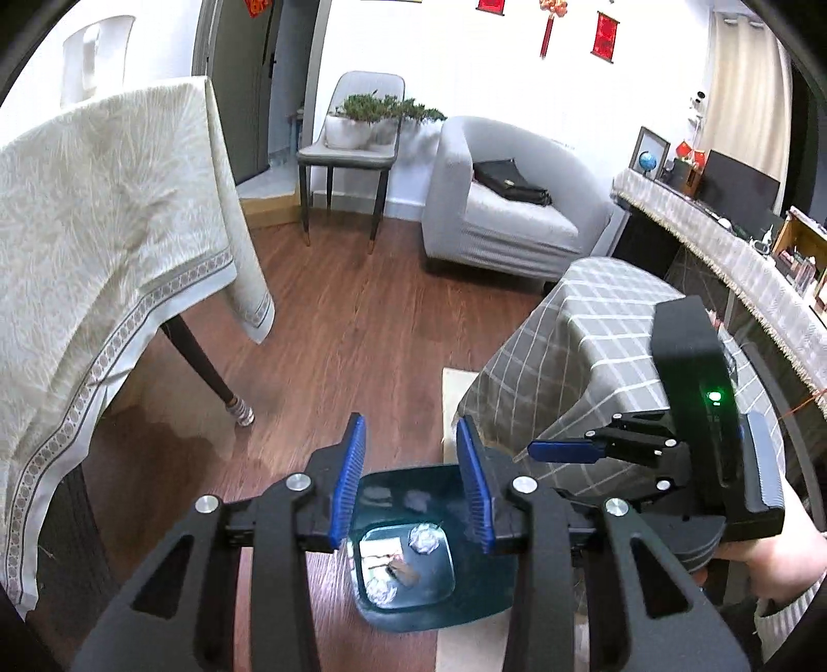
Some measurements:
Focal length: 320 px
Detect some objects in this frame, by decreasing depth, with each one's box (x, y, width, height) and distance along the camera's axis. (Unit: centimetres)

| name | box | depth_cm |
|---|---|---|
| black bag | [473, 159, 79, 47] | 123.2 |
| small blue globe | [639, 151, 18, 21] | 119.8 |
| gray chair | [297, 71, 108, 182] | 111.2 |
| gray chair | [422, 117, 191, 165] | 108.6 |
| green potted plant | [325, 91, 61, 59] | 107.8 |
| dark green trash bin | [347, 465, 170, 167] | 48.0 |
| gray plaid tablecloth | [457, 258, 328, 238] | 27.5 |

